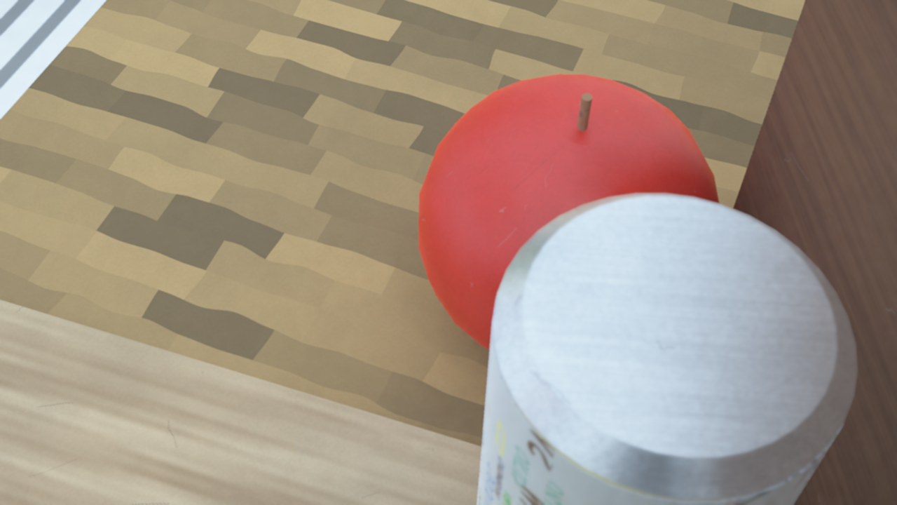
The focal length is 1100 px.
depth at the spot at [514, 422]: 158 mm
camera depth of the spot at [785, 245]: 166 mm
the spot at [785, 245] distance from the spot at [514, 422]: 49 mm
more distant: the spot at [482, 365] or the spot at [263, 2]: the spot at [263, 2]
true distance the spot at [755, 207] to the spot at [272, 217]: 146 mm
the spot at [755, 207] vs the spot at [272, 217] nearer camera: the spot at [755, 207]
